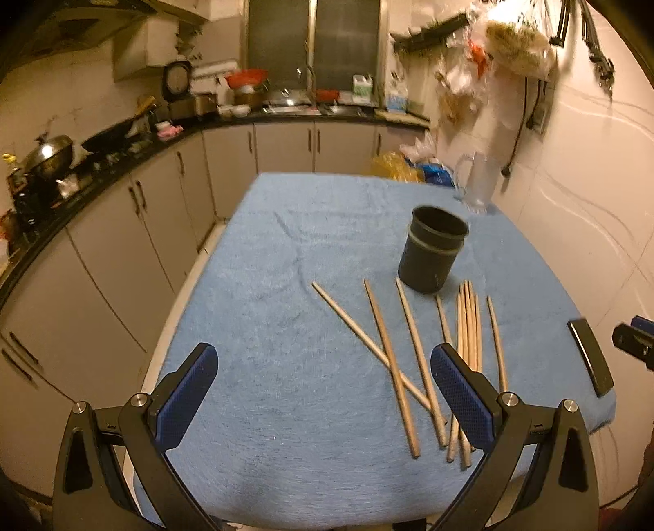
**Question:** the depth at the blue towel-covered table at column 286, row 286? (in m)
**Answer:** It's about 0.333 meters away.

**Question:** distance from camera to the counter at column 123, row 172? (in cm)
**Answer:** Estimated at 67.1 centimeters.

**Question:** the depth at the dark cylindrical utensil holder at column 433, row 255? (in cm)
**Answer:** It's roughly 29.8 centimeters from the lens.

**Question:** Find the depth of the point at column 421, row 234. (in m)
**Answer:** Maybe 0.295 meters.

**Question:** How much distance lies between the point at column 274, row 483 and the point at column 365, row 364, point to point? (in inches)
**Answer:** Around 6.0 inches, point to point.

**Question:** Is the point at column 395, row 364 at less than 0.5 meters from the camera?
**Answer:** Yep

